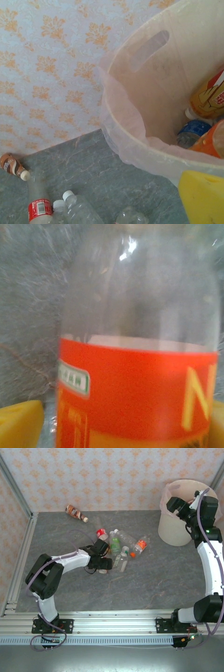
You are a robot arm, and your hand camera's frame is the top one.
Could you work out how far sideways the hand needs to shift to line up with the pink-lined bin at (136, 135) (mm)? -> Right: 47 millimetres
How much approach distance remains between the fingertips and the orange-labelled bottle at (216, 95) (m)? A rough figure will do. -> 0.21 metres
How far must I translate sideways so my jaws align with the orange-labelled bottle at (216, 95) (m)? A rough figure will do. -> Right: 0.21 metres
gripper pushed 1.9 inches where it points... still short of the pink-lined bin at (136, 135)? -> Yep
